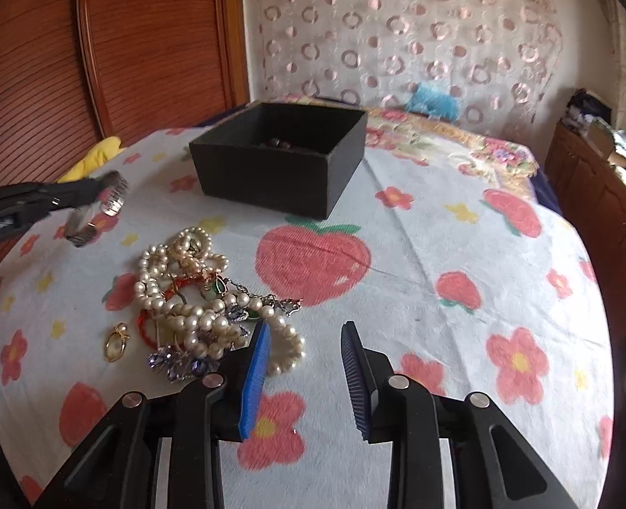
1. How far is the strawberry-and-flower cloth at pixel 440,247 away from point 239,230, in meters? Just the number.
0.156
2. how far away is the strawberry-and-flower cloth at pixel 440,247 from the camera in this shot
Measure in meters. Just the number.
0.192
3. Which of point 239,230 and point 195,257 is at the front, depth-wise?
point 195,257
